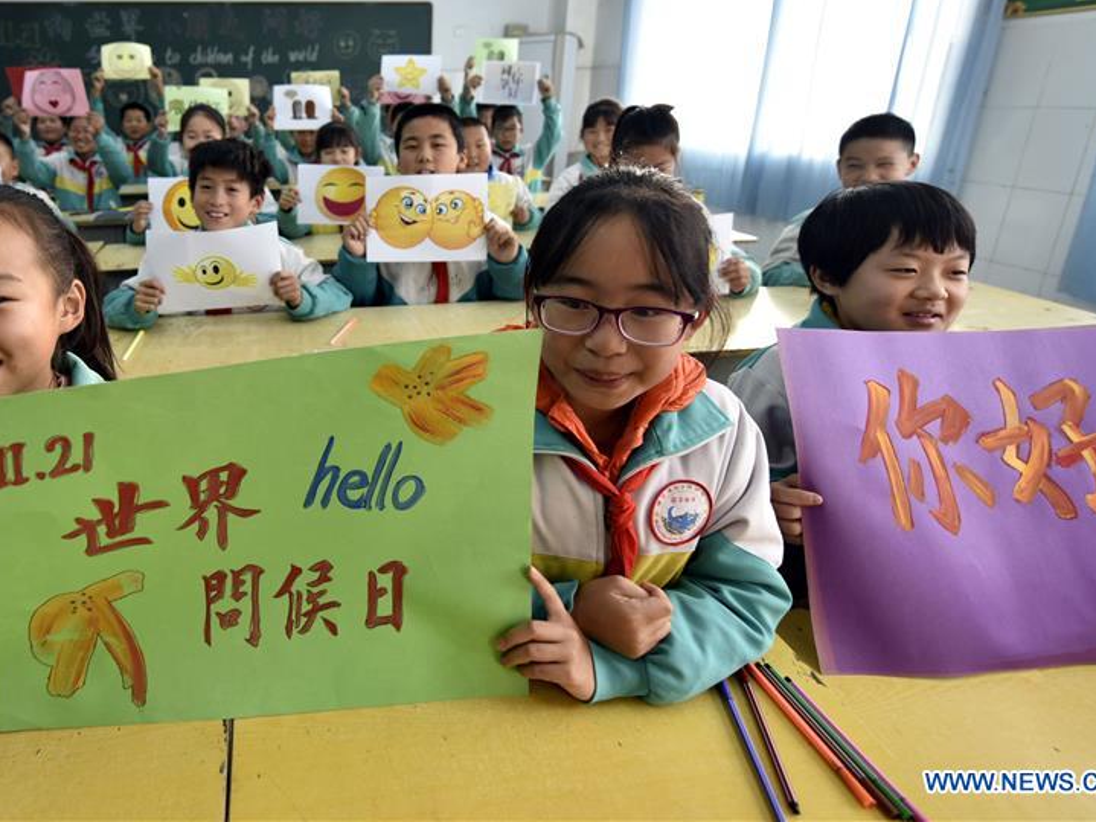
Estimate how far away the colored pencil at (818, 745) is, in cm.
66.1
